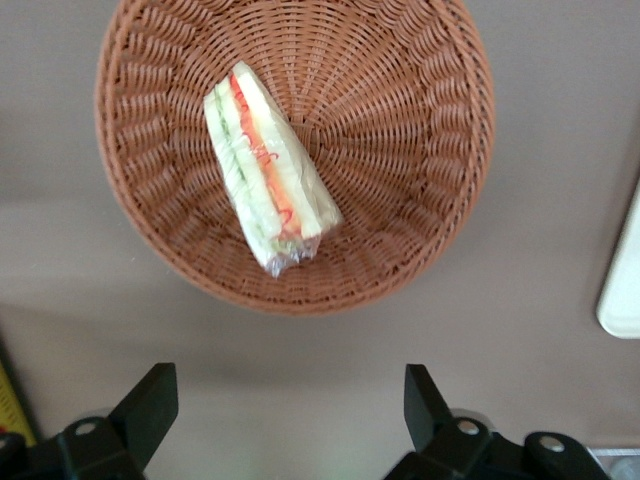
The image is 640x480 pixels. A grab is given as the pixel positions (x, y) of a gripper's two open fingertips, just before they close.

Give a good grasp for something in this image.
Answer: [[237, 244], [319, 158]]

